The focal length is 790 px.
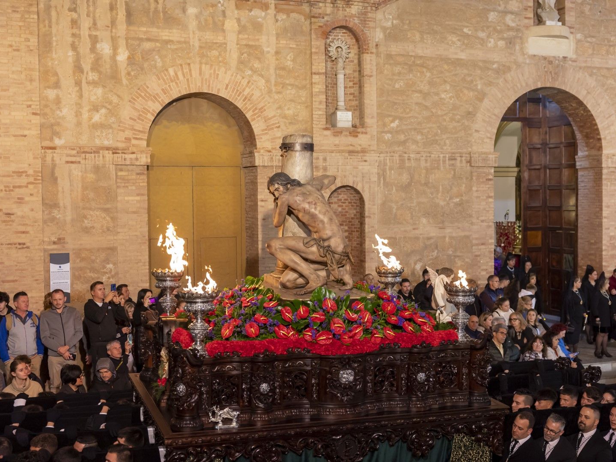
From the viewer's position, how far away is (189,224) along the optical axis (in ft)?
48.9

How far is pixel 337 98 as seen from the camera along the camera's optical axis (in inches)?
595

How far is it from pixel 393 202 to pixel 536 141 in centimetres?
545

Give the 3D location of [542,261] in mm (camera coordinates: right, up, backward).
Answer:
(5630, -724, -18998)

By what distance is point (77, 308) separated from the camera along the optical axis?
43.0 feet

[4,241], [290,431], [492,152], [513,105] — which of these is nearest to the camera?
[290,431]

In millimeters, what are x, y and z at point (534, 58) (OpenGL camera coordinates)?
(4743, 3621, -16613)

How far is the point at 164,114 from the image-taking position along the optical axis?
14.7 m

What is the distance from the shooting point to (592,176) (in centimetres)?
1756

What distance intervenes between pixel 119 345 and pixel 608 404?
5.52 m

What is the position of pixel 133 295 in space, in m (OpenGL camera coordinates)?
(-3.03, -1.12, -13.78)

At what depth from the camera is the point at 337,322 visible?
7620mm

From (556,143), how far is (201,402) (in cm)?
1389

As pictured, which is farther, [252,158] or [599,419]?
[252,158]

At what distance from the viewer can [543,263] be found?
62.3 ft

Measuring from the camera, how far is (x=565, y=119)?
18.2 m

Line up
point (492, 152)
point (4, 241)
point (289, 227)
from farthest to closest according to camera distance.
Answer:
point (492, 152), point (4, 241), point (289, 227)

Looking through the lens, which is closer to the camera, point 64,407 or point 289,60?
point 64,407

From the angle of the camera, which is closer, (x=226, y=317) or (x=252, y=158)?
(x=226, y=317)

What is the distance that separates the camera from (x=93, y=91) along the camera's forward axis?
13373 millimetres

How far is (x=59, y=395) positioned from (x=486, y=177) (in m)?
10.5

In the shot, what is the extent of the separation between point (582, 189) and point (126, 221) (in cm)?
1023

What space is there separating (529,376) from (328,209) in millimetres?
3189
